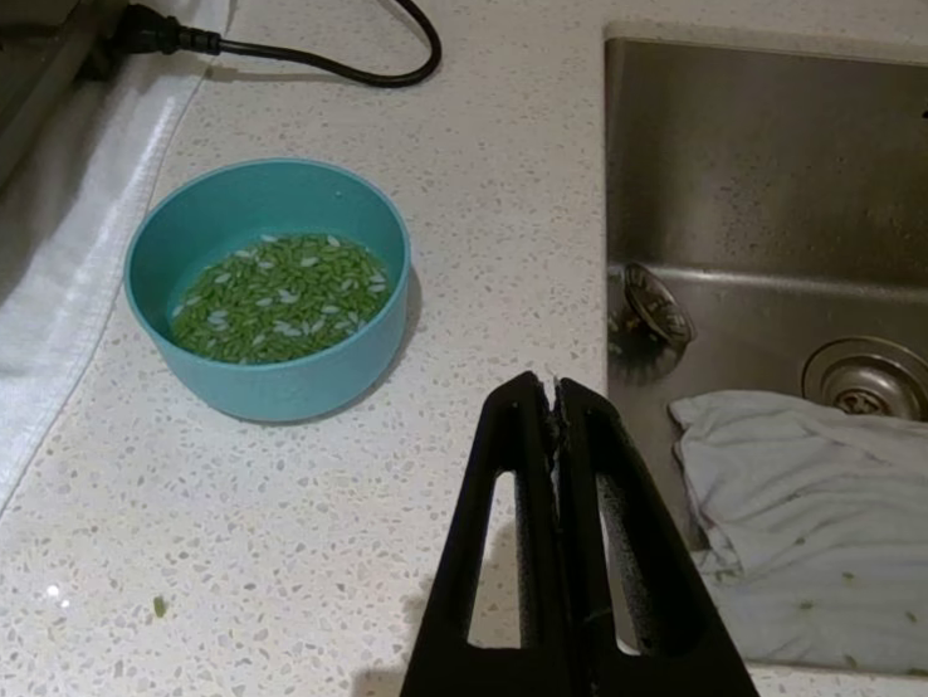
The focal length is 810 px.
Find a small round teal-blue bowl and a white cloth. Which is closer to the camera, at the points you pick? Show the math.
Small round teal-blue bowl: pixel (248, 200), depth ≈ 35.8 cm
White cloth: pixel (918, 552), depth ≈ 55.2 cm
Compare the depths: 35.8 < 55.2
Answer: small round teal-blue bowl
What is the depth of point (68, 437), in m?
0.342
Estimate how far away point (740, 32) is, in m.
0.491
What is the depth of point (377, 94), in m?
0.447
